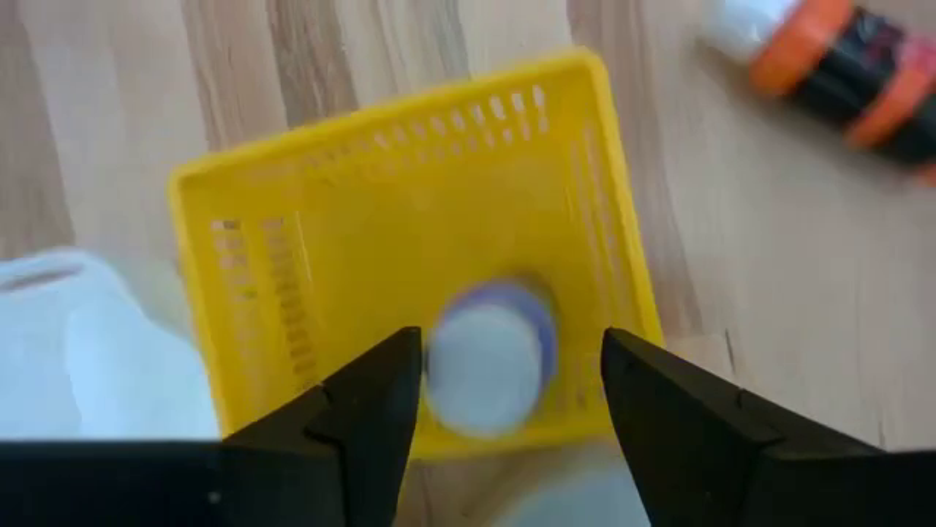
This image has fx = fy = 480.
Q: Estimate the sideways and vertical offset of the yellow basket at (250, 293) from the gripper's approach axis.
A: left: 97 mm, down: 21 mm
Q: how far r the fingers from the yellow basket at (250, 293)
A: 126 mm
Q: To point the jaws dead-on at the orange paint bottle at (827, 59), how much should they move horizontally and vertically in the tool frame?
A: right: 103 mm, up: 65 mm
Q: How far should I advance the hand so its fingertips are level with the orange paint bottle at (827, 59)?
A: 68 mm
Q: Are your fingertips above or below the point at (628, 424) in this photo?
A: above
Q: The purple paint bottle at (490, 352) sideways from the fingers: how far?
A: left: 6 mm
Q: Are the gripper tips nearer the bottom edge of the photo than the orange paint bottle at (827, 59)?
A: yes
